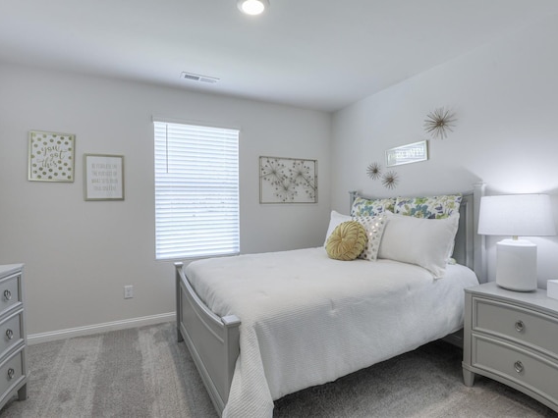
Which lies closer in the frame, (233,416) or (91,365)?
(233,416)

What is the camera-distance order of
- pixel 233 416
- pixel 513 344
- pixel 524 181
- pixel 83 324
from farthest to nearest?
pixel 83 324, pixel 524 181, pixel 513 344, pixel 233 416

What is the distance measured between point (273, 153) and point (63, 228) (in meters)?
2.28

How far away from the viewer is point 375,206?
2.99 metres

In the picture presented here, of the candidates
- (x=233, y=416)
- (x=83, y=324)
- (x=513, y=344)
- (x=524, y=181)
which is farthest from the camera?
(x=83, y=324)

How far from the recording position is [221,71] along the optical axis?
269 cm

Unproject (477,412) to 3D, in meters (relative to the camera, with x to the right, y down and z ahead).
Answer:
(1.14, 1.16, 1.68)

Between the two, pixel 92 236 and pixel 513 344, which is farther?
pixel 92 236

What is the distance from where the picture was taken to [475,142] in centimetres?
239

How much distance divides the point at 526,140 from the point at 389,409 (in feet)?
6.66

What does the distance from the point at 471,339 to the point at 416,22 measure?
215cm

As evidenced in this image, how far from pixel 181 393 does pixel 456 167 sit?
2.72 meters

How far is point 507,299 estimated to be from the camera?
69.7 inches

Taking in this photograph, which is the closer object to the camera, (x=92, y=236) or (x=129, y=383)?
(x=129, y=383)

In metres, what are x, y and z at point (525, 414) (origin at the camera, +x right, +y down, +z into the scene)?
(1.39, 1.16, 1.66)

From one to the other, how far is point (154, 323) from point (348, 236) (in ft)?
6.99

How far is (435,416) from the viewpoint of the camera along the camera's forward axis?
165cm

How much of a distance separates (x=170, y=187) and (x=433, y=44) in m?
2.70

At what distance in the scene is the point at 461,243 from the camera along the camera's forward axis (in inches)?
96.1

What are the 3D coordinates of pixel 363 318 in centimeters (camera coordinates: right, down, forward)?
(49, 62, 168)

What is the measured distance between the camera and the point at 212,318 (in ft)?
4.96

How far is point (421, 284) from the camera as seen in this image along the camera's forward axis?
1955 millimetres

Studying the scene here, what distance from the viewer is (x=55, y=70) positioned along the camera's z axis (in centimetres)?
263
